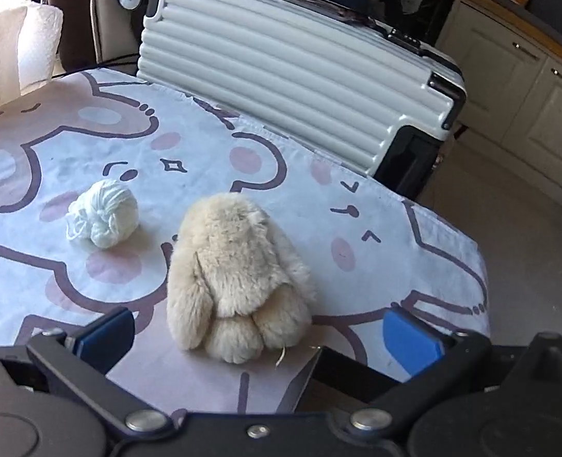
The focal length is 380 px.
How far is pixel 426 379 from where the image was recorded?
6.9 centimetres

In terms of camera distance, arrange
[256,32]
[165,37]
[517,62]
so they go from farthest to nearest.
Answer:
[517,62] → [165,37] → [256,32]

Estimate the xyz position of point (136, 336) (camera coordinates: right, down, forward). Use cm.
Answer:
(-11.6, 8.8, 28.7)

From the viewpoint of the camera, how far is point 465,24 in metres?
1.029

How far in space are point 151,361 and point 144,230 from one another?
0.465 ft

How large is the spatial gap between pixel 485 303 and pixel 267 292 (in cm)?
32.2

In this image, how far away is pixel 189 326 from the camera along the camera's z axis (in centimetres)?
27.3

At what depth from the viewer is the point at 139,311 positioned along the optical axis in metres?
0.303

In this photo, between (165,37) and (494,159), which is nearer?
(165,37)

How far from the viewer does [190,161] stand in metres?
0.463

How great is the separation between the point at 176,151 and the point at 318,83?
21.0cm

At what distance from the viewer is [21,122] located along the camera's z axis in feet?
1.416

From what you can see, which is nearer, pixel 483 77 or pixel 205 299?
pixel 205 299

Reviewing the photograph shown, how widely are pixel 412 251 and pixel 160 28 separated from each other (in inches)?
19.17

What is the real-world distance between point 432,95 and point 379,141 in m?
0.103

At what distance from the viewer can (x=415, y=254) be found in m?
0.461

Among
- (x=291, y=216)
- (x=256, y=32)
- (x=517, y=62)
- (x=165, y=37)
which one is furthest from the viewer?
(x=517, y=62)

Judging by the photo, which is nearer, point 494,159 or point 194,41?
point 194,41

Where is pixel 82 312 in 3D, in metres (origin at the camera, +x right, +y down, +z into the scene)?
(-0.163, 0.071, 0.283)

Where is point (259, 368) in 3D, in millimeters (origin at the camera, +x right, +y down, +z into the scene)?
(-16, 114, 300)

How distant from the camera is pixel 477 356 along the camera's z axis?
3.03 inches

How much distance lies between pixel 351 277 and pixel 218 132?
0.881ft

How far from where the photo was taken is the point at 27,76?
0.492 m
